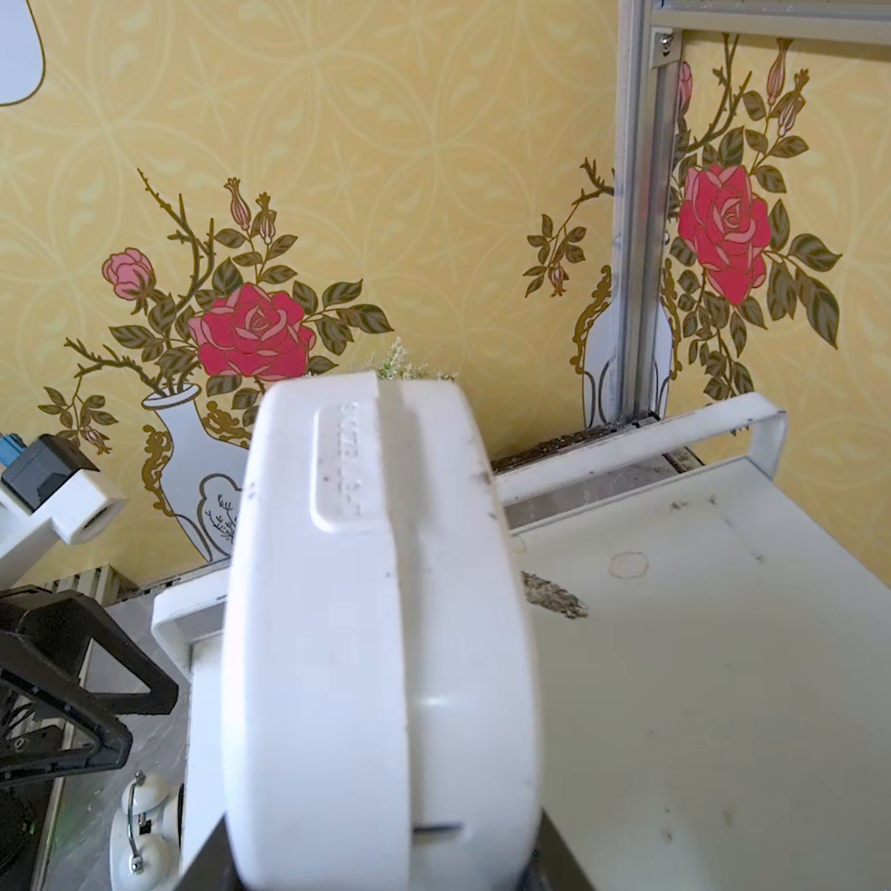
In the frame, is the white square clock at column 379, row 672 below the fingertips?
no
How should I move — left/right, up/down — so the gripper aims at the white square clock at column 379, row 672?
right by 0.0 centimeters, up by 4.1 centimeters
